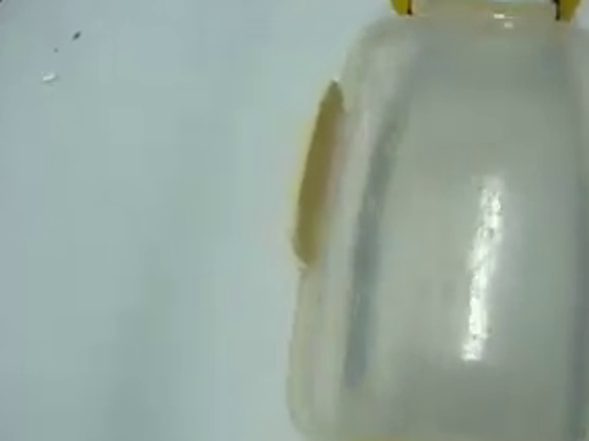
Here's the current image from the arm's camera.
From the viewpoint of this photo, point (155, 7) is 37 centimetres away.
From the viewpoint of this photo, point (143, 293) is 25 centimetres away.
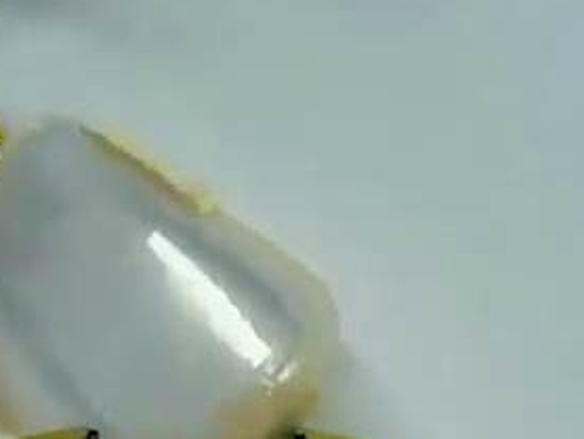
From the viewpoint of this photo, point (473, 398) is 17 centimetres away.
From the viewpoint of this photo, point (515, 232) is 21 centimetres away.
